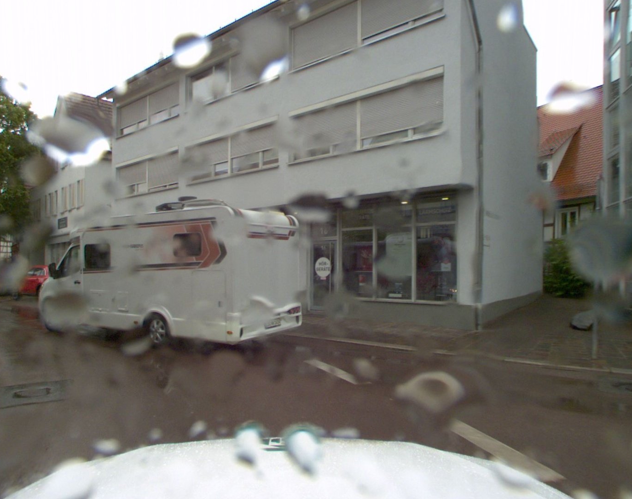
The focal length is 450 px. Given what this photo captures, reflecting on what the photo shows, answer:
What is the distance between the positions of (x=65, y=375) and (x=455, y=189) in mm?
10144

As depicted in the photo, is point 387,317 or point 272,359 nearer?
point 272,359

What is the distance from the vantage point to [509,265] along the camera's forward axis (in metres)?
13.9

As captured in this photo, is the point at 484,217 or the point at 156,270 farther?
the point at 484,217

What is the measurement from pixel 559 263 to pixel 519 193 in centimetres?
598

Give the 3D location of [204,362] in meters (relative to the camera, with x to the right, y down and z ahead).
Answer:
(-1.98, 1.95, 7.54)

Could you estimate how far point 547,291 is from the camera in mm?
20162

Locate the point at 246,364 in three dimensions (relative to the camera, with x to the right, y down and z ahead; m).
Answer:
(-1.18, 1.87, 7.17)

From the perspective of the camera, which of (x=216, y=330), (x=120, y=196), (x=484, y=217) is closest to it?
(x=216, y=330)

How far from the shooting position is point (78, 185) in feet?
76.5

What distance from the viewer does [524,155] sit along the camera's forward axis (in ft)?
51.7

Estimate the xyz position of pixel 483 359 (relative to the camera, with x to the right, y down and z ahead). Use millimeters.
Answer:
(2804, 1878, 7877)

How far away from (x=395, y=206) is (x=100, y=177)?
668 inches

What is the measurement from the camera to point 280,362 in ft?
26.5

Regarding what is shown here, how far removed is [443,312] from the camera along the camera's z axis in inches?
454

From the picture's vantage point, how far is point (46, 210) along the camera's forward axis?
88.6 ft

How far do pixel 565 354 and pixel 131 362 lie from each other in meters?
8.14

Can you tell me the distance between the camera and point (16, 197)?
2426 centimetres

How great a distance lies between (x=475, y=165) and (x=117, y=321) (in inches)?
355

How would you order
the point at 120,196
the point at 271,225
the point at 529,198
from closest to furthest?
the point at 271,225 < the point at 529,198 < the point at 120,196

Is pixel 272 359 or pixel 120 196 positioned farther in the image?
pixel 120 196

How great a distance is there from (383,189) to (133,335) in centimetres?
691

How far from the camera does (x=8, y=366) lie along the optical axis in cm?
662
